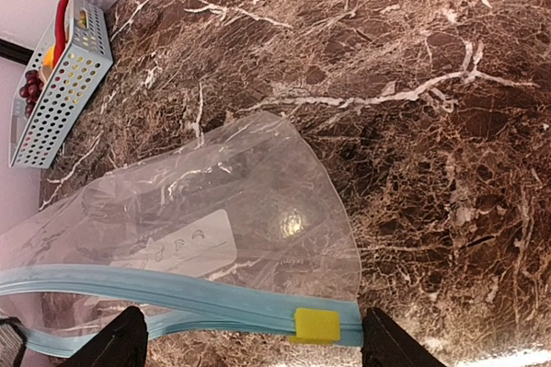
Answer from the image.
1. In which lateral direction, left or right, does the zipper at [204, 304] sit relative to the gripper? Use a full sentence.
Relative to the gripper, the zipper at [204, 304] is on the left.
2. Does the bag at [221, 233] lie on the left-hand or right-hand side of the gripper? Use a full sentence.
Relative to my fingers, the bag at [221, 233] is on my left.
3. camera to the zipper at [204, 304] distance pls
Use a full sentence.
The camera is separated from the zipper at [204, 304] by 9.2 cm.
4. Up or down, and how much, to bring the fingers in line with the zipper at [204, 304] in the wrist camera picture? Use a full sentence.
To bring the jaws onto the zipper at [204, 304] vertically in the wrist view, the gripper should travel 0.8 cm up.
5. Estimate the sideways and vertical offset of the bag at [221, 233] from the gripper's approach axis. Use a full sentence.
Aligning the claw with the bag at [221, 233] in the gripper's frame takes 2.4 cm left and 5.6 cm down.
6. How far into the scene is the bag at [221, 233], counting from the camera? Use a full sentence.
In camera coordinates, the bag at [221, 233] has a depth of 23.0 cm.
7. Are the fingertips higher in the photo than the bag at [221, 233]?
No.
